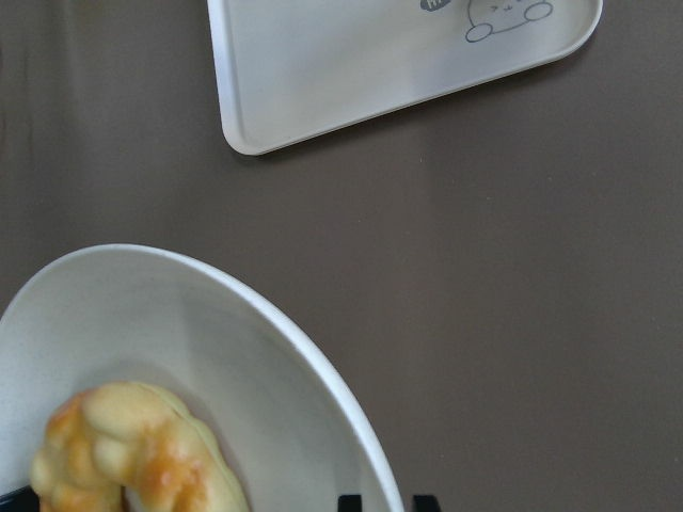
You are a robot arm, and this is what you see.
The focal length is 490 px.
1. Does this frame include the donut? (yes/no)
yes
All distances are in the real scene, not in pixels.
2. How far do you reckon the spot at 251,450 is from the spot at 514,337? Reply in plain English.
21.4 cm
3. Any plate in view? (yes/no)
yes
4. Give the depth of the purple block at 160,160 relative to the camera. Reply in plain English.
I can't spot any purple block.
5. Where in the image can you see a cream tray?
352,64
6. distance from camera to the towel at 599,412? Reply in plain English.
The camera can't see the towel from here.
